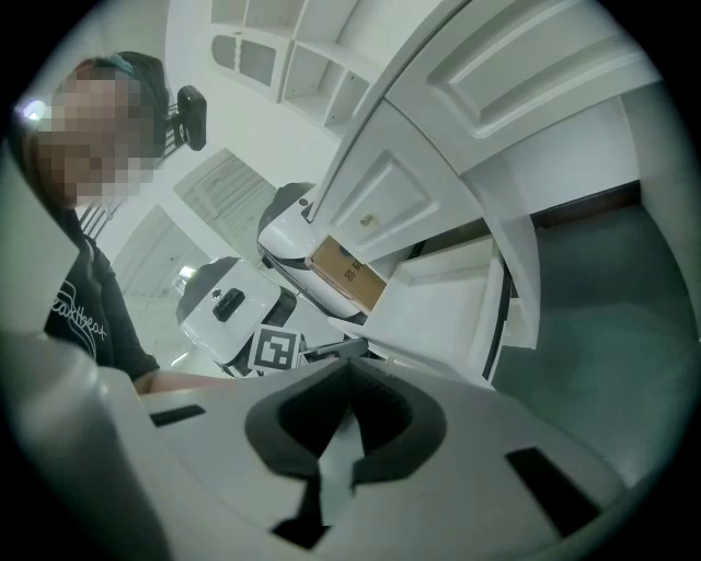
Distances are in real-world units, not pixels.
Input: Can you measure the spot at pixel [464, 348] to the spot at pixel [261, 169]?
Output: Best guess: 2.050 metres.
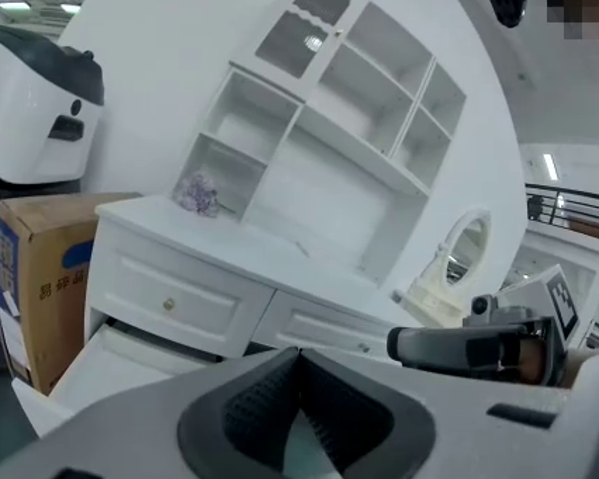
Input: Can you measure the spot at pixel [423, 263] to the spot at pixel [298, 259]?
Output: Best guess: 1.085 metres.
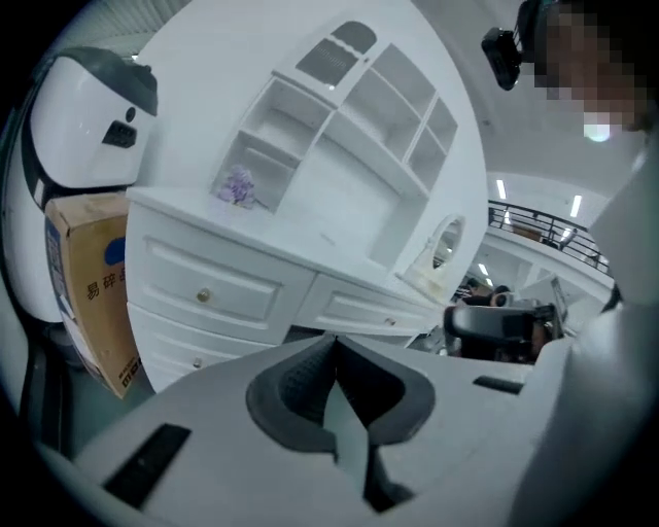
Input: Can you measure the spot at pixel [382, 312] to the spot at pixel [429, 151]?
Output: Best guess: 1.054 metres.
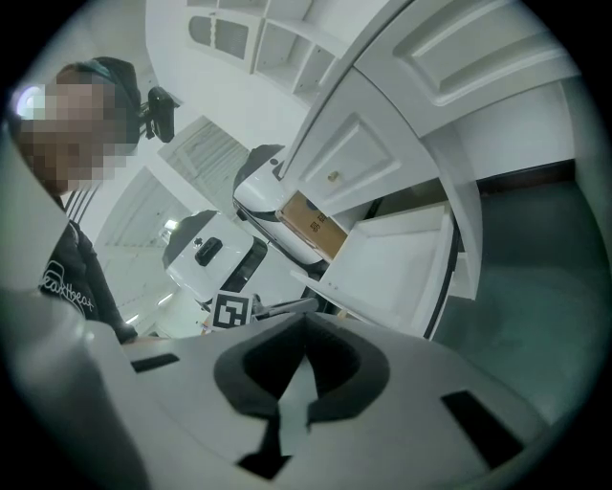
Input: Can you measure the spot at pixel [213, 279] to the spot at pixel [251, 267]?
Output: Best guess: 0.209 metres.
